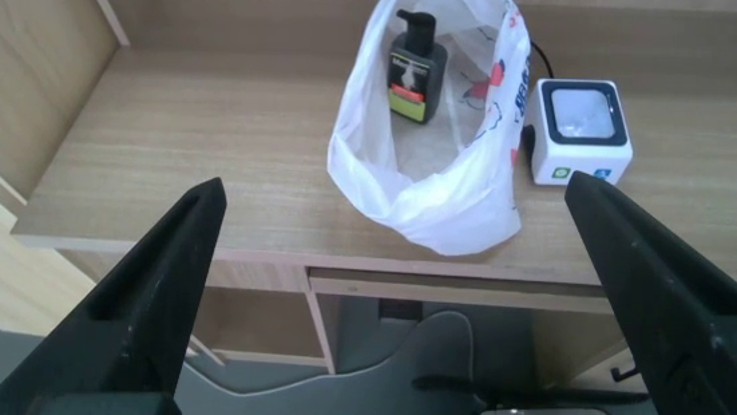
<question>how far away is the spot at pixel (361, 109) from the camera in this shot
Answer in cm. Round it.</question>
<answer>about 45 cm</answer>
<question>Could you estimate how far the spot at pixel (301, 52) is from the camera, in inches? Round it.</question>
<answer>about 24 in</answer>
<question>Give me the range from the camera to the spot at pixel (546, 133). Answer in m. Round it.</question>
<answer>about 0.47 m</answer>
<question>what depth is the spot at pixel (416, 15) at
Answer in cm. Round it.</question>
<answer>about 46 cm</answer>
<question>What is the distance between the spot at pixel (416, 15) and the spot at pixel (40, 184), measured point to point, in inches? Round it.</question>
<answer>about 18 in</answer>
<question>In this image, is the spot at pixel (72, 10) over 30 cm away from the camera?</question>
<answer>yes</answer>
